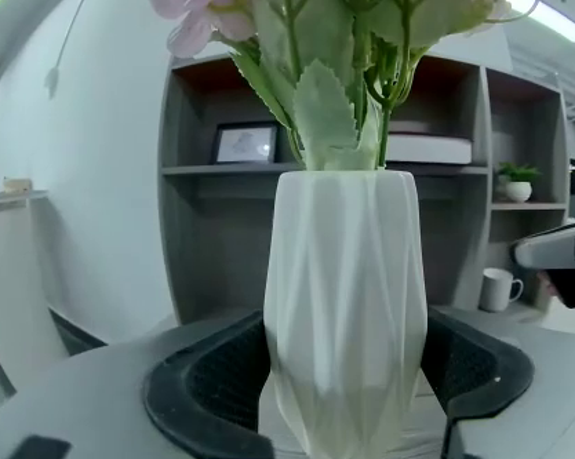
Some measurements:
Ranking the spot at pixel (253, 110) and the spot at pixel (481, 139) by depth, the farther comes out as the spot at pixel (253, 110).
Ranking the spot at pixel (444, 77) and the spot at pixel (150, 258) by depth, the farther comes out as the spot at pixel (150, 258).
Ranking the spot at pixel (244, 189) and the spot at pixel (481, 119) by depth, the farther comes out as the spot at pixel (244, 189).
The camera's distance to the spot at pixel (521, 308) comes out to 30.5 cm.
The 3D distance between the spot at pixel (481, 119) and the spot at pixel (521, 308) comes to 48.4 cm.
